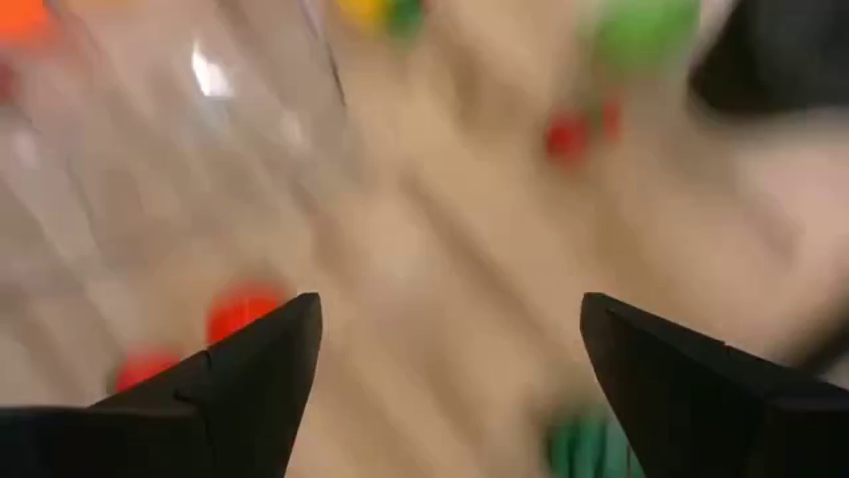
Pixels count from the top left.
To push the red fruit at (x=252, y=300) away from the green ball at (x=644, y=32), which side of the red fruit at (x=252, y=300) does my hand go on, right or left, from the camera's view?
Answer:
Right
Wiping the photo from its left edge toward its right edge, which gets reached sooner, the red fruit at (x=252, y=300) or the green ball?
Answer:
The red fruit
